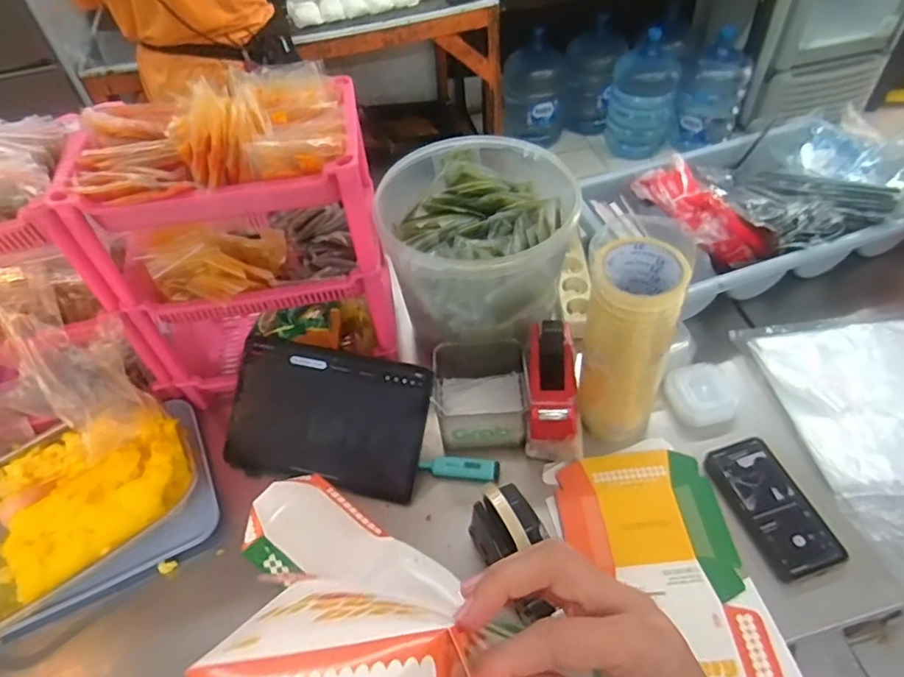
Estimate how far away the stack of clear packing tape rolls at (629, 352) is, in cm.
67.4
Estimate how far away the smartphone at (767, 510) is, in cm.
67.0
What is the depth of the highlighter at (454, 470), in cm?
72.6
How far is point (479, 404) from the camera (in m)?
0.723
